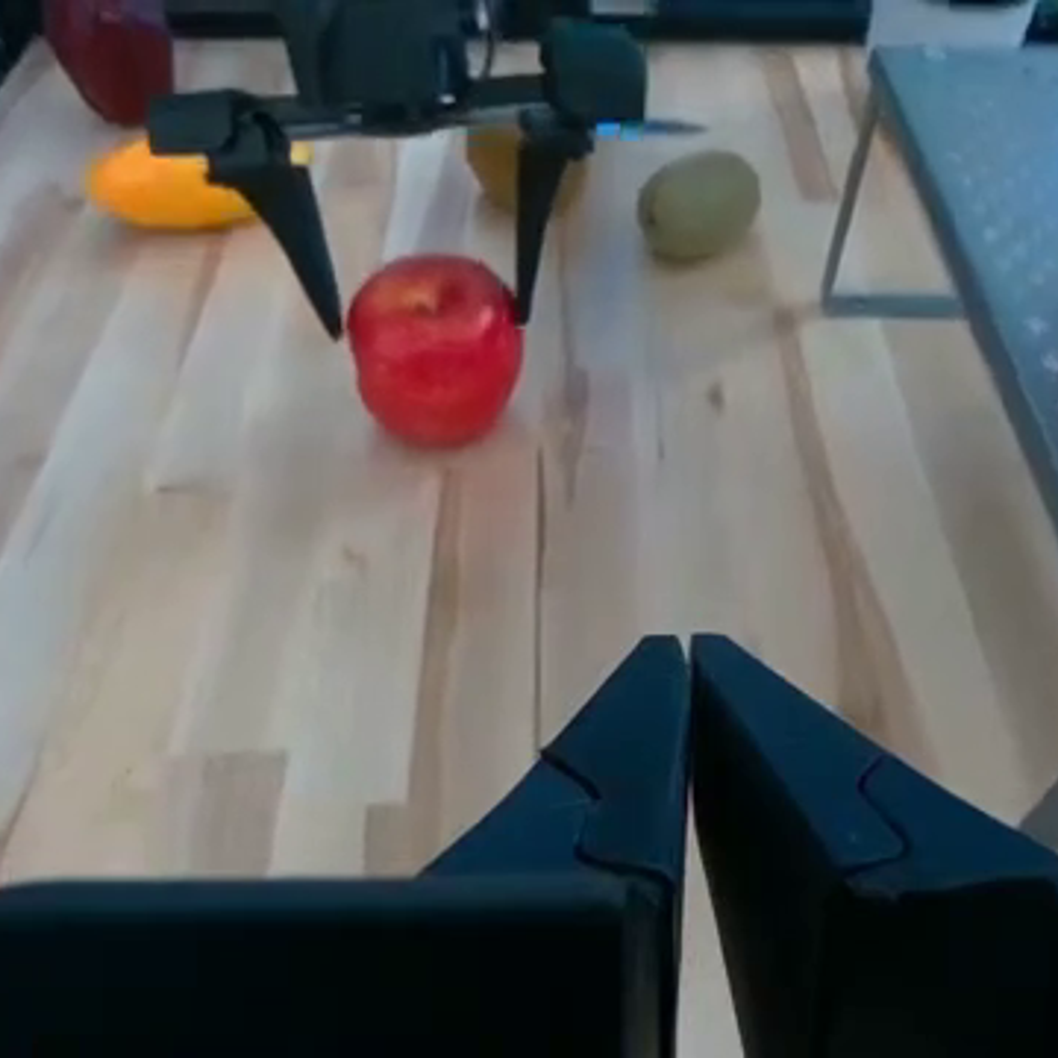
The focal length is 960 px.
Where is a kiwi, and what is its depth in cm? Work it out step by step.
Pixel: (700, 195)
Opposite edges: (684, 156), (716, 254)
Apparent span = √((716 - 684)² + (254 - 156)²) = 103 px
Actual span ≈ 5.3 cm
Distance from the camera = focal length × actual span / apparent span = 960 × 5.3 / 103 = 49.4 cm
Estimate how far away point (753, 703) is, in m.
0.086
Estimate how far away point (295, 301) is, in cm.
49.5
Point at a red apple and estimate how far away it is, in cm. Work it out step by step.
Pixel: (433, 333)
Opposite edges: (434, 254), (434, 445)
Apparent span = 445 - 254 = 191 px
Actual span ≈ 8.0 cm
Distance from the camera = focal length × actual span / apparent span = 960 × 8.0 / 191 = 40.2 cm
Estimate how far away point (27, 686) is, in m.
0.353
